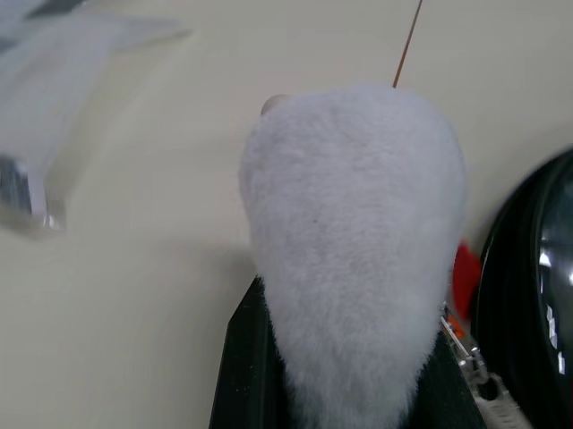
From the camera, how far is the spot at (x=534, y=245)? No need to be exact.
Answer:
Around 12 cm.
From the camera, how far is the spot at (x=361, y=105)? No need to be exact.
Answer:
Around 6 cm.
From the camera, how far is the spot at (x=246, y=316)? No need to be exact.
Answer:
Around 7 cm.
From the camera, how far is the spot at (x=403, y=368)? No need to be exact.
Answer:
Around 6 cm.
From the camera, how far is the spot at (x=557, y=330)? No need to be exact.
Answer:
Around 11 cm.
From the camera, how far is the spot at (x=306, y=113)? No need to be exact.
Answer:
Around 7 cm.
